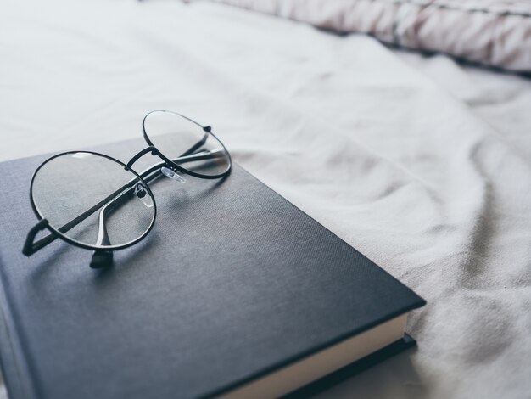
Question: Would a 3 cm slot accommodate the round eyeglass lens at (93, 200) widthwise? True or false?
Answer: False

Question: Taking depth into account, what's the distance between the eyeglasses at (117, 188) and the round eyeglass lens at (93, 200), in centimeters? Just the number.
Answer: 1.3

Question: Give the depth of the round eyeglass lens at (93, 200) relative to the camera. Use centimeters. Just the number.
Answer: 36.4

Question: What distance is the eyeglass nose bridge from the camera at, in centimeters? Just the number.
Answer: 38.8

